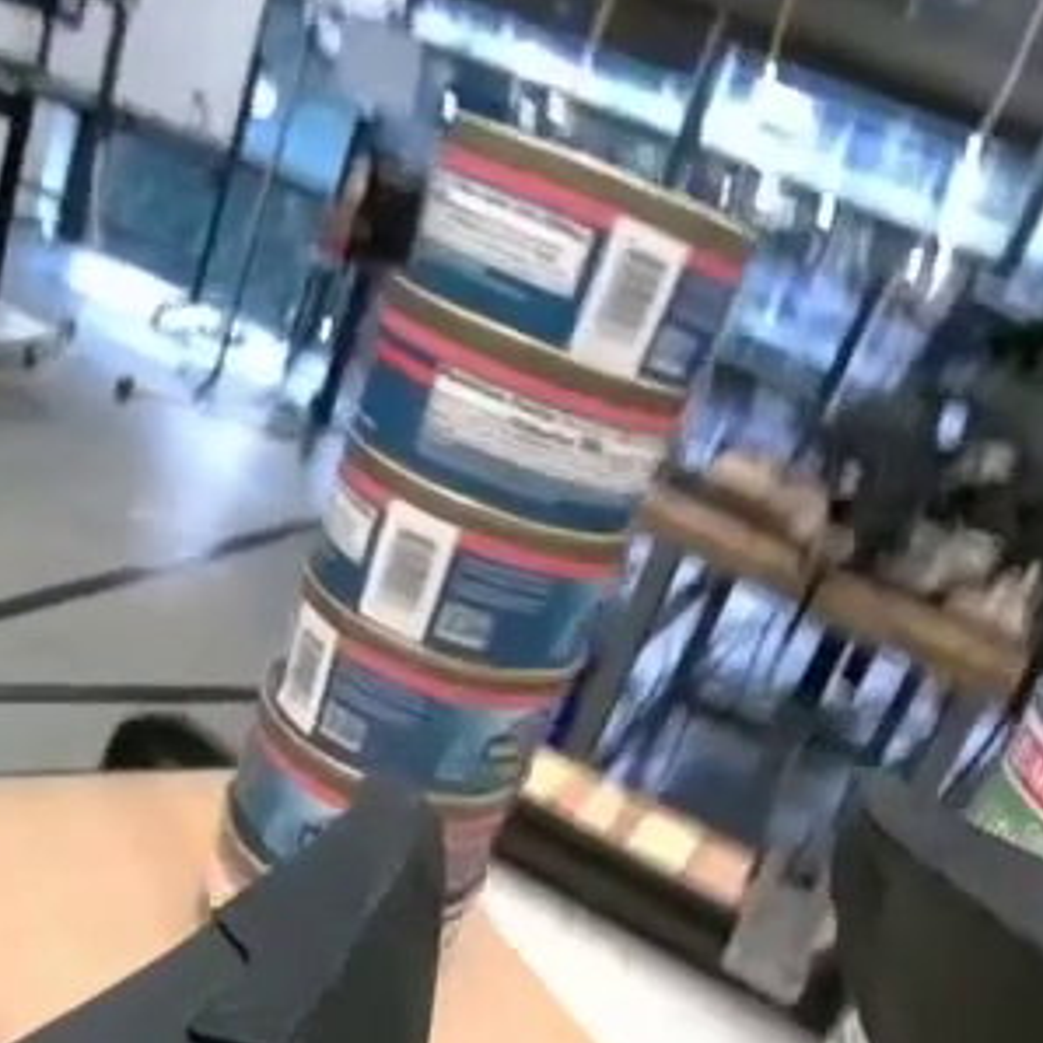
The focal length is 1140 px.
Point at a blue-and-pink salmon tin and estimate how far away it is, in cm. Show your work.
Location: (568, 246)
Opposite edges: (428, 191), (726, 321)
Size in the image = sqrt((726 - 428)**2 + (321 - 191)**2) = 325 px
Physical size ~ 7.8 cm
Distance from the camera = focal length * physical size / size in the image = 1140 * 7.8 / 325 = 27.4 cm
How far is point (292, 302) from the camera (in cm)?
450.2
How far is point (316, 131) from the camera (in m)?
4.35
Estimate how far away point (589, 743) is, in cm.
202.9
